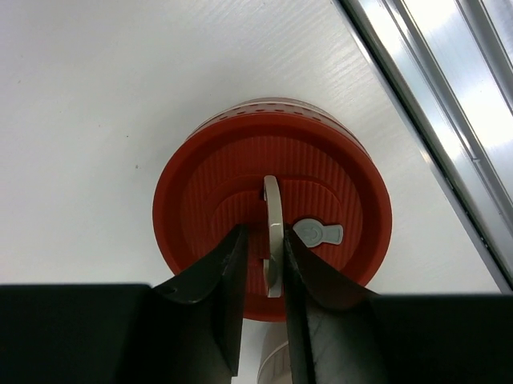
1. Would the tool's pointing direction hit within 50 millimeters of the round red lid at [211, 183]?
yep
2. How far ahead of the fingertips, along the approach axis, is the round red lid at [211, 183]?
1.5 centimeters forward.
